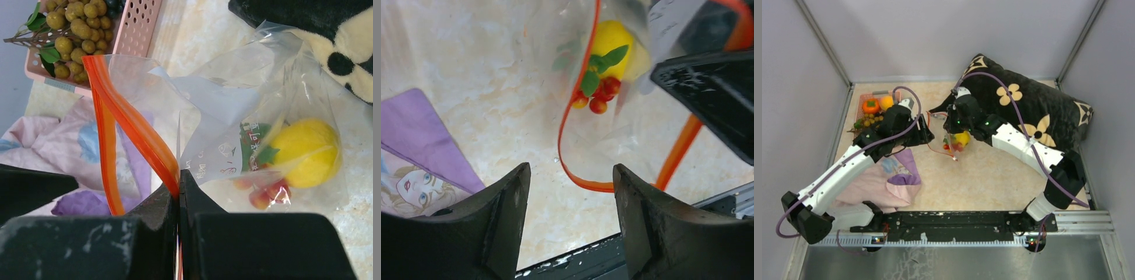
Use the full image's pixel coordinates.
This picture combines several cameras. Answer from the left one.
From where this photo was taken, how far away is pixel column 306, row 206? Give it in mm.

297

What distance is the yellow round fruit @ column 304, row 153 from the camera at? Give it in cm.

23.1

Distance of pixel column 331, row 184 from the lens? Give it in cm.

28.6

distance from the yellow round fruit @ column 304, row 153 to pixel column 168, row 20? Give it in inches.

12.3

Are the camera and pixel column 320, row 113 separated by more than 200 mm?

Yes.

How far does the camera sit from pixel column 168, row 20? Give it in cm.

39.1

